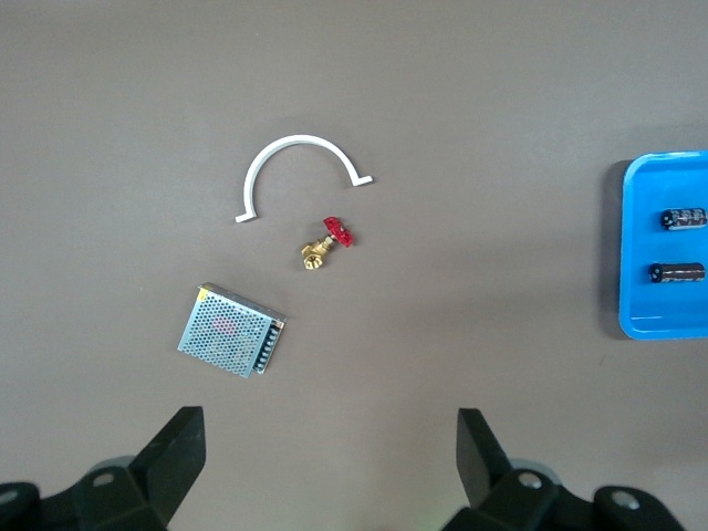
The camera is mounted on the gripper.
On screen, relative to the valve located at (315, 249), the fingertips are lower.
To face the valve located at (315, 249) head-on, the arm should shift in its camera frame up.
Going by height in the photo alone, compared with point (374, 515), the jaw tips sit higher.
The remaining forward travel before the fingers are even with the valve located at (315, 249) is 44.2 centimeters.
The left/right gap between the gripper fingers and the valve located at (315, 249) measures 4.9 centimeters left.
